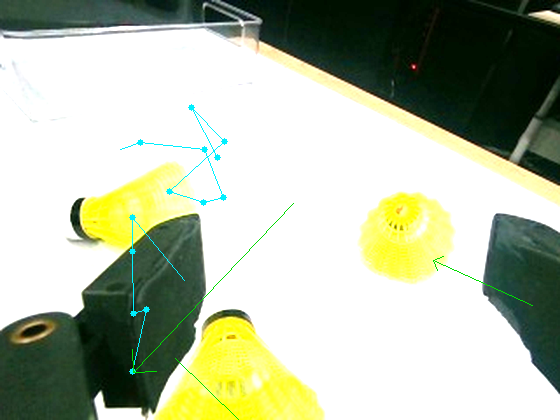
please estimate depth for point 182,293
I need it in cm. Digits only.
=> 8.0
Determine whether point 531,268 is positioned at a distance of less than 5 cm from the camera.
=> no
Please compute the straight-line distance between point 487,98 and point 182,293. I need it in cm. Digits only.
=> 182.2
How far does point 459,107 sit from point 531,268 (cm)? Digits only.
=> 185.2
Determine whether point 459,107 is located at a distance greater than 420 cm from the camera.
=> no
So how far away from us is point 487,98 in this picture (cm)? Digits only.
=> 157.3
